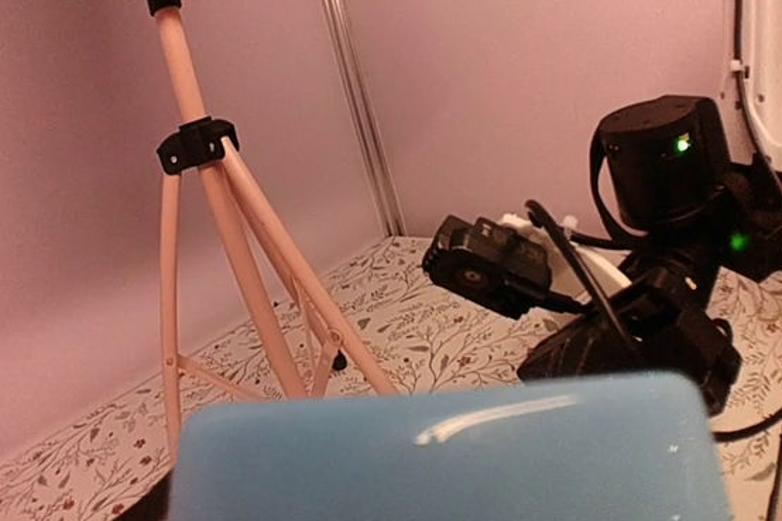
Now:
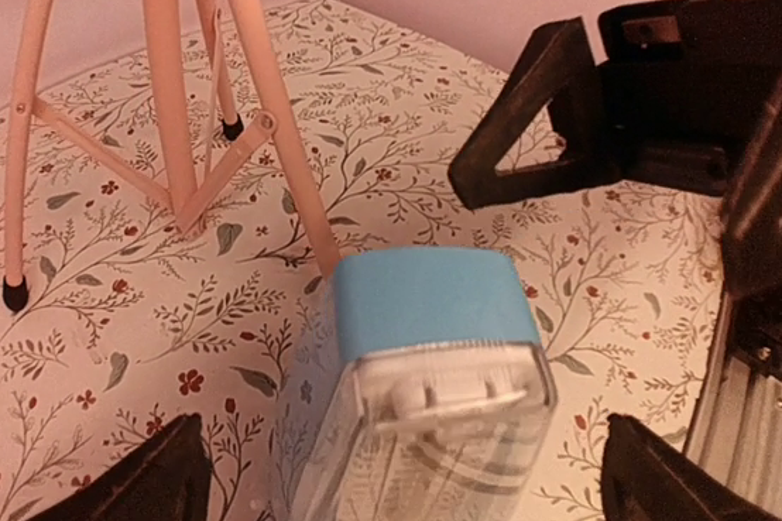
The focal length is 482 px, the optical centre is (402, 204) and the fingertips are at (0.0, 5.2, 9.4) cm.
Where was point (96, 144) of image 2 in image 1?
[229, 382]
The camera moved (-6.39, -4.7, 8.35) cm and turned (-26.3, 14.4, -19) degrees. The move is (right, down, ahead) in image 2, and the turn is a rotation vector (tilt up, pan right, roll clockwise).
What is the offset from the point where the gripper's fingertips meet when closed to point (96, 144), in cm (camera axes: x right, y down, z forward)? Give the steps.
Same point in image 1: (229, 382)
Lens distortion: too large to triangulate
Depth ≈ 24.5 cm
Right of the camera ≈ -18.2 cm
Down from the camera ≈ -3.5 cm
Offset = (right, down, depth) − fingertips = (-18.2, -3.5, 24.5) − (0.0, 5.2, 9.4) = (-18.2, -8.7, 15.1) cm
Between the fingers? no
